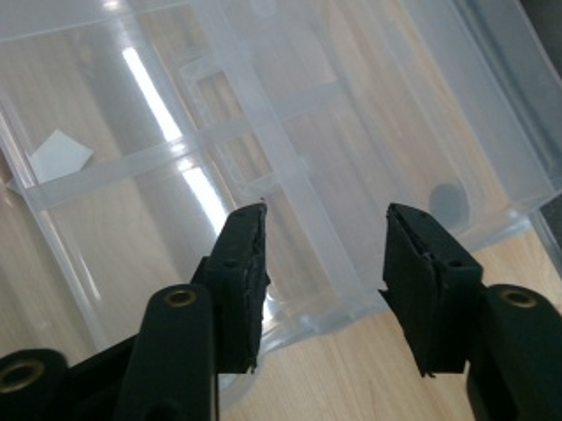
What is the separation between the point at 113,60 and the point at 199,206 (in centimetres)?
13.5

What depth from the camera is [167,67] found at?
31.5cm

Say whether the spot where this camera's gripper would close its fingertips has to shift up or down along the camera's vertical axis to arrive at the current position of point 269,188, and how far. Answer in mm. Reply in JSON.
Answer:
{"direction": "up", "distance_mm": 25}

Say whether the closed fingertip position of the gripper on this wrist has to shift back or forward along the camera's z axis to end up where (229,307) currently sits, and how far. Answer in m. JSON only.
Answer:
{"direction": "back", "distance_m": 0.037}

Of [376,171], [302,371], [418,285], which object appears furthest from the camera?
[376,171]

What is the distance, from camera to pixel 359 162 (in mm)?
346

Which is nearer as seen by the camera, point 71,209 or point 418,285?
point 418,285

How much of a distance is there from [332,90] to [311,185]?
0.096 metres

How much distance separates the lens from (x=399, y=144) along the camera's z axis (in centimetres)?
36.1

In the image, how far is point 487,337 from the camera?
0.066m

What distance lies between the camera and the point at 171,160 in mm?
300

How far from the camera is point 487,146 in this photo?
390 mm

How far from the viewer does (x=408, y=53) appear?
0.386m

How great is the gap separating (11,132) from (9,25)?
0.283 ft

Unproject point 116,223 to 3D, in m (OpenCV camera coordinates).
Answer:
(-0.118, 0.010, 0.279)

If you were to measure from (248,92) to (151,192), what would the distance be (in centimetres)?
11.9

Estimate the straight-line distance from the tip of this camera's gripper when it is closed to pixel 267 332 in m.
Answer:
0.203

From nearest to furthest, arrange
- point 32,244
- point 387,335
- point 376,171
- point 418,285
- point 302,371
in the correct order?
point 418,285
point 32,244
point 302,371
point 387,335
point 376,171

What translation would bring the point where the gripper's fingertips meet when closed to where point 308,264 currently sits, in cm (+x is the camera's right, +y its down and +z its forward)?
(1.0, 3.8, 20.1)

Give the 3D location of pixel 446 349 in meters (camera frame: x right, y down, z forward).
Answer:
(0.033, 0.028, 0.076)

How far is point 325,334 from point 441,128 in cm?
23.3

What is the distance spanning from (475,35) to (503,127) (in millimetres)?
109

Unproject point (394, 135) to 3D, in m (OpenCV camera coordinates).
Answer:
(0.109, -0.071, 0.362)

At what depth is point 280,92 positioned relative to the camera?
13.33 inches

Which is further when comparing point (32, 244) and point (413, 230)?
point (32, 244)

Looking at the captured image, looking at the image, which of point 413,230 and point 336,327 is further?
point 336,327

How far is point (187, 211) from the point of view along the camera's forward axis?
0.967 feet
